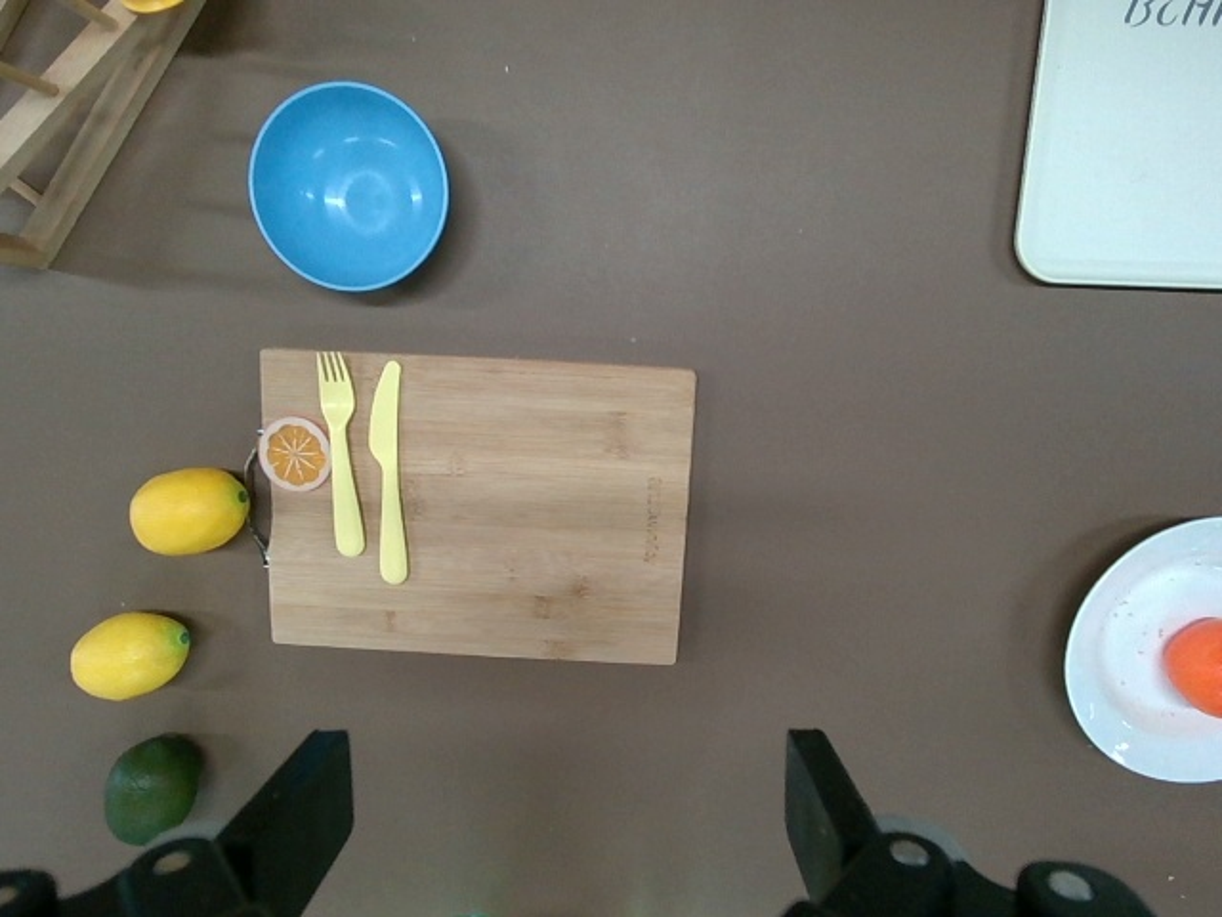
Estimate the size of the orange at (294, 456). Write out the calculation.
Actual size ~ 5.6 cm
Edge pixels: (294, 417), (294, 490)
Size in the image = 490 - 417 = 73 px
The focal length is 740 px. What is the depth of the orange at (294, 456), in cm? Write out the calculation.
Depth = focal length * actual size / size in the image = 740 * 5.6 / 73 = 56.8 cm
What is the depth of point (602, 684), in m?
0.615
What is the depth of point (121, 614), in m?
0.605
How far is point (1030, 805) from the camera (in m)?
0.635
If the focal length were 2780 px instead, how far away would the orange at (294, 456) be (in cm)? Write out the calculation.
Depth = focal length * actual size / size in the image = 2780 * 5.6 / 73 = 213.3 cm
